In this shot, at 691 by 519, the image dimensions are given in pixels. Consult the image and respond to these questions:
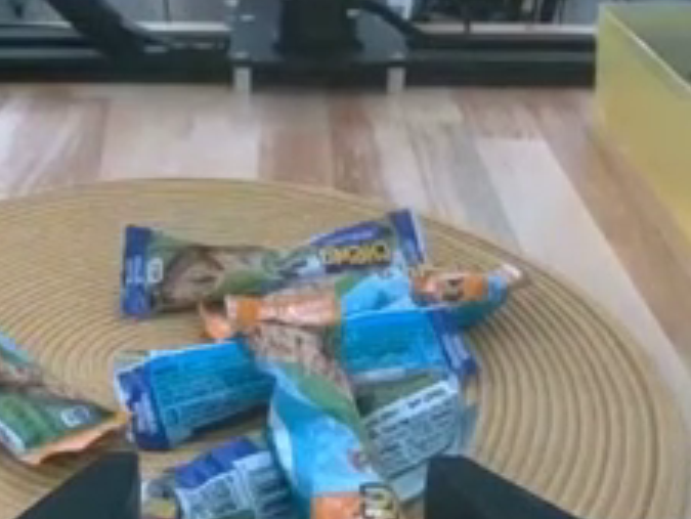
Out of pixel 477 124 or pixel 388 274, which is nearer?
pixel 388 274

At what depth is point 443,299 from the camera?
41.1 cm

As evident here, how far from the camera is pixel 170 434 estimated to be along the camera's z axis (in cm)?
34.1

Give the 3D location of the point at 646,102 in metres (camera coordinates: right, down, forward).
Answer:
(0.164, -0.086, 0.595)

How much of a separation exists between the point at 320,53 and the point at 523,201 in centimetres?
22.7

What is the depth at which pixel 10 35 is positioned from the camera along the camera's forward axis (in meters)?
0.751

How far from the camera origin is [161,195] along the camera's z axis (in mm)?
538

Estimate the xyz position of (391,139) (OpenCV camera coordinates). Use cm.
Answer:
(2.6, -7.5, 64.8)

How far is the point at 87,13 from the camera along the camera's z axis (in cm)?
73.6

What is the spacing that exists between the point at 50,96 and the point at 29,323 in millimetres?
327

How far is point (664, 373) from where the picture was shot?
0.414 meters

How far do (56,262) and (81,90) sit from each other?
0.911 ft

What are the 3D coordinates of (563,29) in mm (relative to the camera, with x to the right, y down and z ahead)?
(165, -179, 825)

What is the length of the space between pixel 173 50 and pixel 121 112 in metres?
0.088

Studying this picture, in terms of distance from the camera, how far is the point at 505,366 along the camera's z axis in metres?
0.402

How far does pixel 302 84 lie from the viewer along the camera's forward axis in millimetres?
740

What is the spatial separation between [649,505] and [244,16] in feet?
1.767

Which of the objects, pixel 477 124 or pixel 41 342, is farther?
pixel 477 124

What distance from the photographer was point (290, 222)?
0.516m

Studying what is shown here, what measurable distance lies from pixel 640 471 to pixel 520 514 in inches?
10.80
